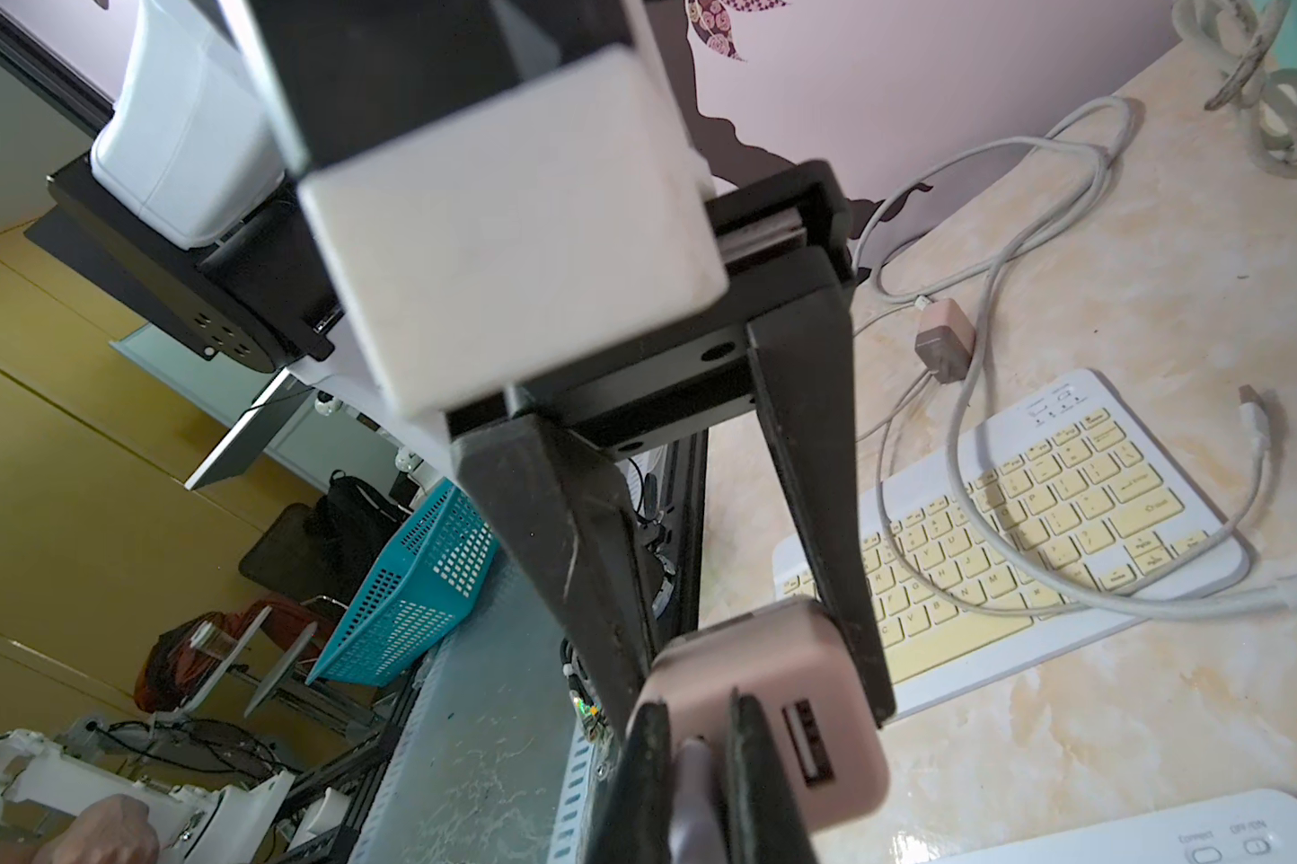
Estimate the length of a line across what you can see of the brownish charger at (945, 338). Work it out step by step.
Actual span ~ 5.9 cm
Opposite edges: (938, 381), (952, 299)
Span in pixels = sqrt((952 - 938)**2 + (381 - 299)**2) = 83 px
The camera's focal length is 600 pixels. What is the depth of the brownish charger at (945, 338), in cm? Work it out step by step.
Distance = focal length * actual span / span in pixels = 600 * 5.9 / 83 = 42.7 cm
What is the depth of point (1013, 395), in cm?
40.9
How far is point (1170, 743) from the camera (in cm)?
24.3
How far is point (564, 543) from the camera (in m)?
0.124
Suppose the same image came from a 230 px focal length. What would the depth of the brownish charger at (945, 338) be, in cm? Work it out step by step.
Distance = focal length * actual span / span in pixels = 230 * 5.9 / 83 = 16.3 cm
